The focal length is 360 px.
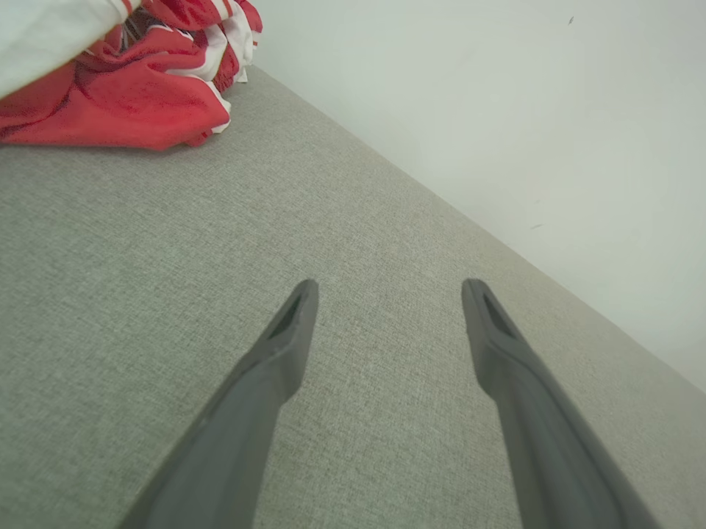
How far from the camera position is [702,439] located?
0.378 m

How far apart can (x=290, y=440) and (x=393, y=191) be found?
0.885ft

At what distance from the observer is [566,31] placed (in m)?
0.458

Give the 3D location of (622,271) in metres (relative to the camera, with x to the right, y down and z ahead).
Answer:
(0.485, 0.011, 0.599)

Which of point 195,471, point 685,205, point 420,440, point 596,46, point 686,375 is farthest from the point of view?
point 686,375

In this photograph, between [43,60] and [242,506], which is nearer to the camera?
[242,506]

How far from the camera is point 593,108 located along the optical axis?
492 millimetres

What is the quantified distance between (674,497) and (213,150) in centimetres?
48.2

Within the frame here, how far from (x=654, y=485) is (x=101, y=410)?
0.402m

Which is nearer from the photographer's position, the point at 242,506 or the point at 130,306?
the point at 242,506

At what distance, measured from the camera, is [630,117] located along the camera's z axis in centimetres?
48.5

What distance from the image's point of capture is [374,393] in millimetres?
201

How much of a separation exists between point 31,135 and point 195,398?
0.164 m

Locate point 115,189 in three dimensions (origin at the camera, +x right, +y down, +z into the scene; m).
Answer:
(-0.131, -0.041, 0.209)

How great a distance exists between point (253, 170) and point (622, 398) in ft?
1.338

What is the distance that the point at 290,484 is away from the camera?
0.158m

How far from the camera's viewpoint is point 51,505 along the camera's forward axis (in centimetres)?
12.6

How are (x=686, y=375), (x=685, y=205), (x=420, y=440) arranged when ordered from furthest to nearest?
(x=686, y=375)
(x=685, y=205)
(x=420, y=440)

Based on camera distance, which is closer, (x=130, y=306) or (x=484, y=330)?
(x=484, y=330)

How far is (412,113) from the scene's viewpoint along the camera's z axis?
1.844ft

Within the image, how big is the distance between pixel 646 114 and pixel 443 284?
17.88 inches

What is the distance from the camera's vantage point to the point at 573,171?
0.540 metres

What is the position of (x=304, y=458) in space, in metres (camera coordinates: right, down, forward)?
(-0.023, 0.091, 0.166)
